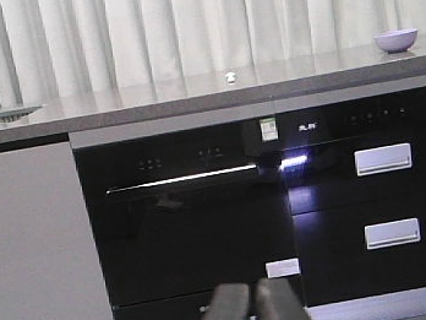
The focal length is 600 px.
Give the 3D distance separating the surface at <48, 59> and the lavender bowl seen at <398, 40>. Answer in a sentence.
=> That's roughly 1.30 m.
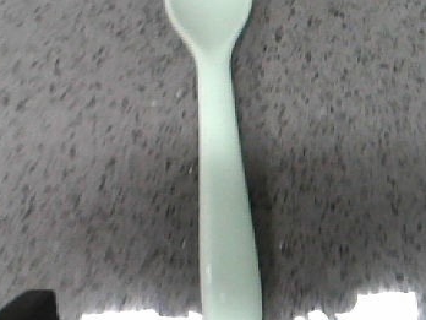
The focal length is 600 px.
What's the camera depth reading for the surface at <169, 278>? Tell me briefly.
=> Looks like 0.23 m.
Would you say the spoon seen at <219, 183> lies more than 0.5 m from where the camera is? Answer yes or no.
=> no
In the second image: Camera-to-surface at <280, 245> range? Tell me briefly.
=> Looks like 0.22 m.
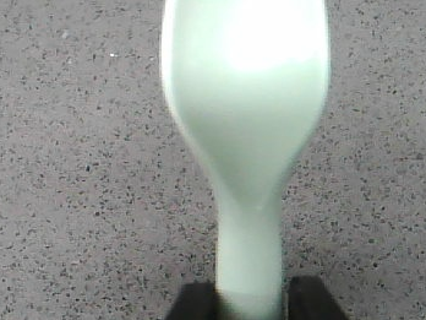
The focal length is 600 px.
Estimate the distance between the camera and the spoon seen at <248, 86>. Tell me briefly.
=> 0.16 m, roughly.
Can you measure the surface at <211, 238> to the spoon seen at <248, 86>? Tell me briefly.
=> Estimated: 0.20 m.
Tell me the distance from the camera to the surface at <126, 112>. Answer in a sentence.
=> I'd say 0.37 m.
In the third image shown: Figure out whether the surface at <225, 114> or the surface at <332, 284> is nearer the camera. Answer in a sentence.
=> The surface at <225, 114> sits closer.
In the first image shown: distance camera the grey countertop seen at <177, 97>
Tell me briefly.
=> Looks like 1.75 m.
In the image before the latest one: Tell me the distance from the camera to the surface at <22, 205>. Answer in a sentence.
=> That's 0.23 m.
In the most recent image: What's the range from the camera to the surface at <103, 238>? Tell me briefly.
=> Estimated at 0.35 m.
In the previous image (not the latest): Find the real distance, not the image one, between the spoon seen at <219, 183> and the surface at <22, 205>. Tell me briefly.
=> Around 0.08 m, point to point.
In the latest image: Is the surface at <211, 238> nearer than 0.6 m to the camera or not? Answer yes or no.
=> yes
